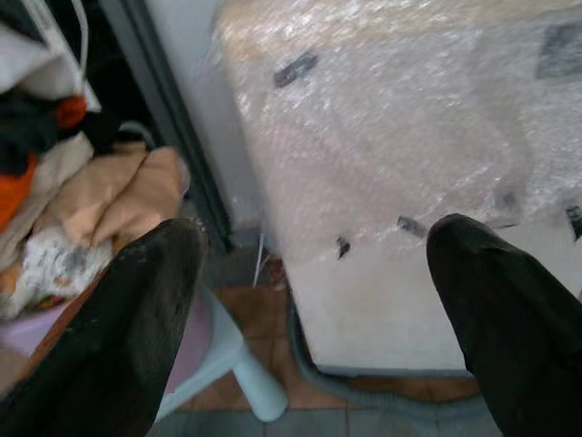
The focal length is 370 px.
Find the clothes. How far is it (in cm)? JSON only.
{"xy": [101, 201], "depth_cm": 44.5}
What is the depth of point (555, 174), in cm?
40.7
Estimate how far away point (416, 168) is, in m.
0.41
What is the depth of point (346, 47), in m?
0.35
